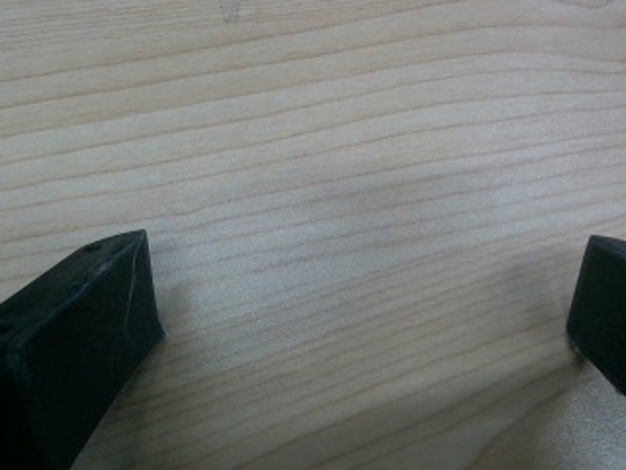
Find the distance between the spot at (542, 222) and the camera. I'd estimate 4.2 inches.
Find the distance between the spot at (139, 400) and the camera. I'd estimate 3.7 inches.
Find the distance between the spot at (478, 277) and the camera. I'd estimate 4.0 inches.
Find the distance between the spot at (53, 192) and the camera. I'd estimate 4.5 inches.
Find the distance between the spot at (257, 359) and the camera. I'd estimate 3.8 inches.
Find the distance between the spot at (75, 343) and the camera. I'd estimate 2.5 inches.
